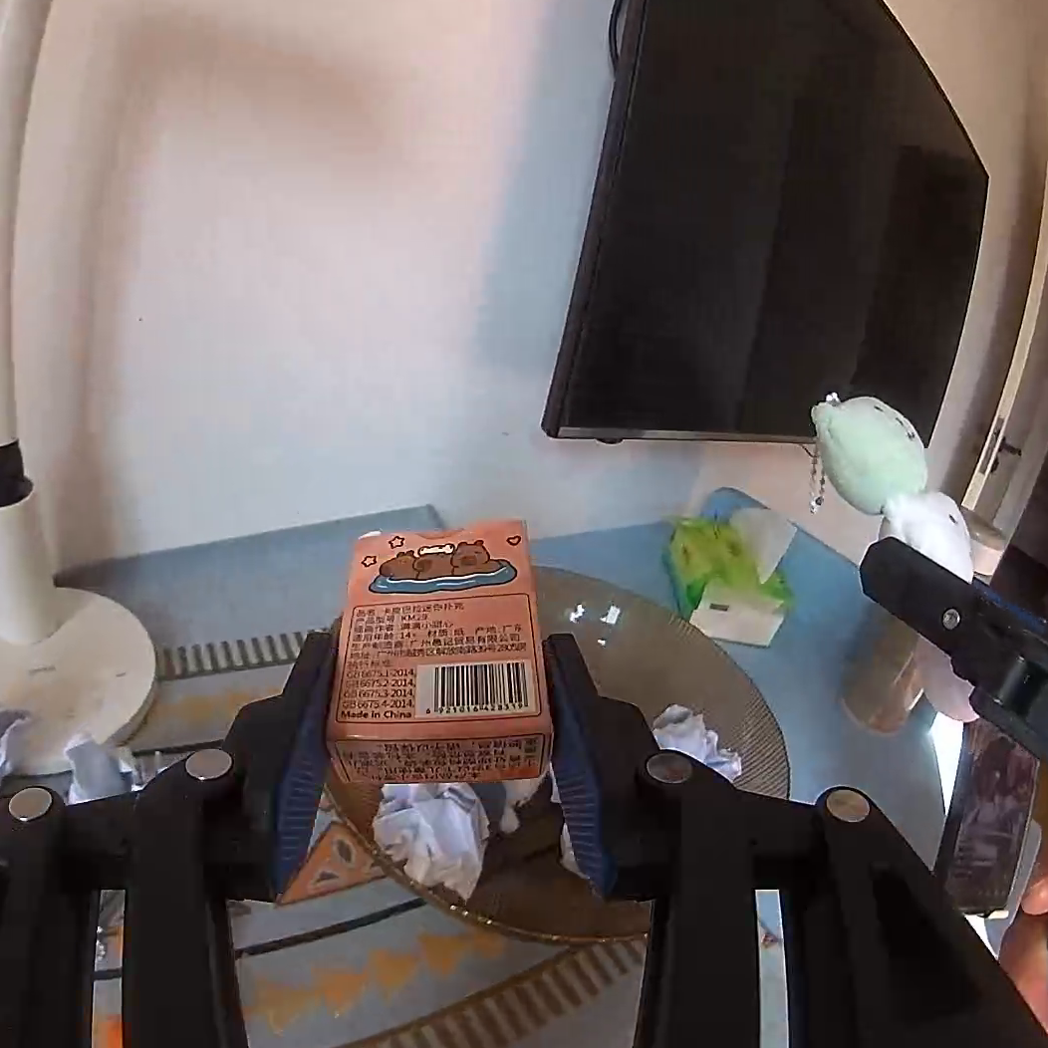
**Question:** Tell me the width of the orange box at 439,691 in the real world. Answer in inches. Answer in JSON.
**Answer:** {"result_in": 1.5}

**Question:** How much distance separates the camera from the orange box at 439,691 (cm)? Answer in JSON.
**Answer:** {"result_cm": 10.4}

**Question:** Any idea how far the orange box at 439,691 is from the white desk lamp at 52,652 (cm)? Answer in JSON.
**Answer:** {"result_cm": 33.2}

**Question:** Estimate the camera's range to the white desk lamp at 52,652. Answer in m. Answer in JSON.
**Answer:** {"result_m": 0.322}

